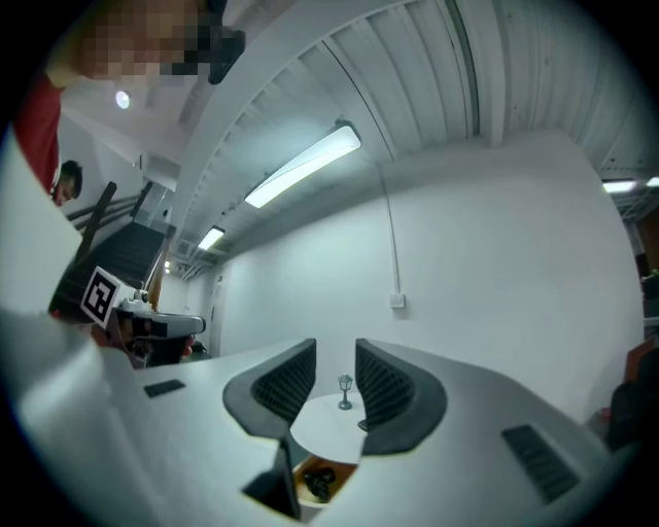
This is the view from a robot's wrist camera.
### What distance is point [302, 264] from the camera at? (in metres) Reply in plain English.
Relative to the camera, point [302, 264] sits at a depth of 1.56 meters.

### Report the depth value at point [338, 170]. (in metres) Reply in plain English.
The range from the camera to point [338, 170] is 1.48 meters.

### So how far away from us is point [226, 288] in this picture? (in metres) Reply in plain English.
The estimated depth of point [226, 288] from the camera is 2.56 meters.

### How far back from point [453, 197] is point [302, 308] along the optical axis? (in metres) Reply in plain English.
The extra depth of point [302, 308] over point [453, 197] is 0.50 meters.

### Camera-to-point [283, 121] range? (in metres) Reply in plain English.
Relative to the camera, point [283, 121] sits at a depth of 0.98 meters.

